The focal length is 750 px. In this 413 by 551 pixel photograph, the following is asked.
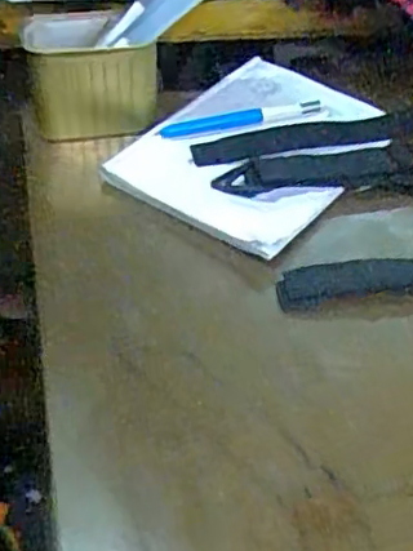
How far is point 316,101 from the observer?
0.579 meters

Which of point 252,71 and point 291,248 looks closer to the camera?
point 291,248

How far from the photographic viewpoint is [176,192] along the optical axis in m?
0.537

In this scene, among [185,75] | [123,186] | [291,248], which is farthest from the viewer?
[185,75]

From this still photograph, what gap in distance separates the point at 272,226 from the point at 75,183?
0.559 feet

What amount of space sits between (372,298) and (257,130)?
0.575 feet

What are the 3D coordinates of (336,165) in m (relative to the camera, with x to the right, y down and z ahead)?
(0.095, -0.080, 0.539)

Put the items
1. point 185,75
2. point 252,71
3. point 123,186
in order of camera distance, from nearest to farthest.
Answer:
1. point 123,186
2. point 252,71
3. point 185,75

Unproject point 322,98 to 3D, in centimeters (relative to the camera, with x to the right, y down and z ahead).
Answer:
(9.2, -14.1, 58.2)

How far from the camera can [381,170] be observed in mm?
536

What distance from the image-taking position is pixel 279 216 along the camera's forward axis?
0.507 metres

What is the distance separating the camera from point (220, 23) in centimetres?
63.7

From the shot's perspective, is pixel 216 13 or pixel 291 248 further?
pixel 216 13

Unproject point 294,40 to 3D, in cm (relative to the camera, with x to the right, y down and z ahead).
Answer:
(8.0, -21.2, 65.9)

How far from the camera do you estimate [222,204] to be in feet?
1.697

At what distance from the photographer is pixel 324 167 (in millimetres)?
539

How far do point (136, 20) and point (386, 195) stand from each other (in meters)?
0.215

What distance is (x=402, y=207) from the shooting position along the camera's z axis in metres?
0.520

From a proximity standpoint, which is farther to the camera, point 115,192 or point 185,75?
point 185,75

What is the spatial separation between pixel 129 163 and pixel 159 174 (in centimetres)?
2.4

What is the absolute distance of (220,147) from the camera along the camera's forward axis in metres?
0.559

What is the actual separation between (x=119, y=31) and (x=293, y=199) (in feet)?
0.562
